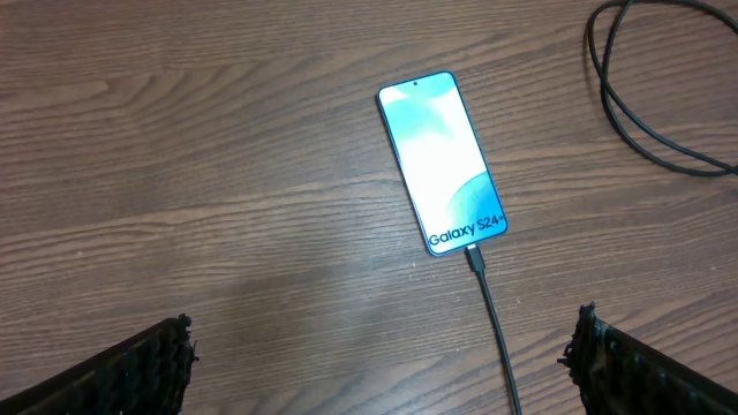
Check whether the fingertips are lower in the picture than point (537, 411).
No.
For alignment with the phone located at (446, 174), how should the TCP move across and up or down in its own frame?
Shift 6.8 centimeters right and 4.7 centimeters down.
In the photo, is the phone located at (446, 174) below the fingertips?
No.
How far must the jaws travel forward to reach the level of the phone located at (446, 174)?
Estimated 23.9 centimeters.
